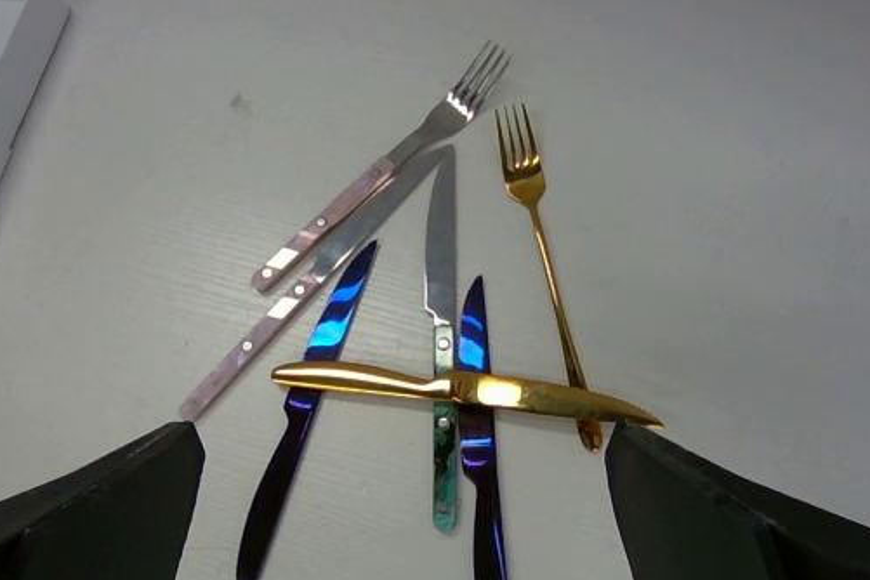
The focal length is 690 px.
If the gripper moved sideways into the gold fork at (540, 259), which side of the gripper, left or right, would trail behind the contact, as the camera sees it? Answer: Left
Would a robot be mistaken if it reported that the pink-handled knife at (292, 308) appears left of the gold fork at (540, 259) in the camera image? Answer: No
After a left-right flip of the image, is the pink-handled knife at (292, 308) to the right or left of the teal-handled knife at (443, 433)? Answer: Right
